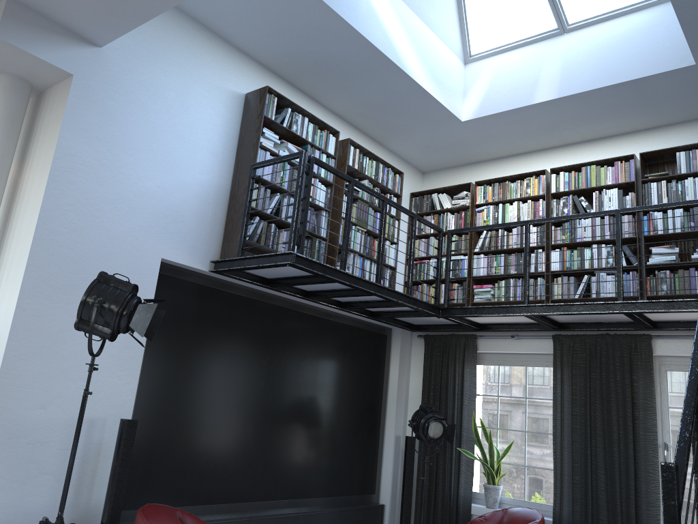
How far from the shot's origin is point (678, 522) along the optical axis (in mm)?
1732

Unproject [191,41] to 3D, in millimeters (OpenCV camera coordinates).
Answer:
(-1351, -1675, 5172)

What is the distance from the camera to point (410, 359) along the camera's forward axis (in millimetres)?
7305

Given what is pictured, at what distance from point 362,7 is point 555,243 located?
10.1ft

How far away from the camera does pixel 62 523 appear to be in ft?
11.0

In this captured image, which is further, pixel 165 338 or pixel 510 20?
pixel 510 20

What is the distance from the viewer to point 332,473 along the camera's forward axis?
20.3ft

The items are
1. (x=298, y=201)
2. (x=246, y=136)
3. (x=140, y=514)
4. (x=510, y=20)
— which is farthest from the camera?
(x=510, y=20)

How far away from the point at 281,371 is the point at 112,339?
2.36m

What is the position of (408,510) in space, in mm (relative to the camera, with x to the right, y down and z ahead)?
(651, 2967, 6588)

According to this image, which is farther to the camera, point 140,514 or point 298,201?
point 298,201

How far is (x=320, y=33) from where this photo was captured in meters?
5.24

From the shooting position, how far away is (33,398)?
12.7ft

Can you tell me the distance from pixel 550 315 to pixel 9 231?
4.47 m

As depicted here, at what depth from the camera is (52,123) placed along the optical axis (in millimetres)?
4310

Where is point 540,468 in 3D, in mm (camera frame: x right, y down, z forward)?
(1949, 2348, 6156)

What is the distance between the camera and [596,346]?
593cm

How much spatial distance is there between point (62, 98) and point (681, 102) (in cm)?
541

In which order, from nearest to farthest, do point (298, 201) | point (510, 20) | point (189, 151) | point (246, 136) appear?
point (298, 201)
point (189, 151)
point (246, 136)
point (510, 20)

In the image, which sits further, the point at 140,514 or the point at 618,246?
the point at 618,246

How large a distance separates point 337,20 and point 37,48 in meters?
2.29

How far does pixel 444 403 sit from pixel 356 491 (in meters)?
1.33

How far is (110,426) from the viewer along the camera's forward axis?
4257mm
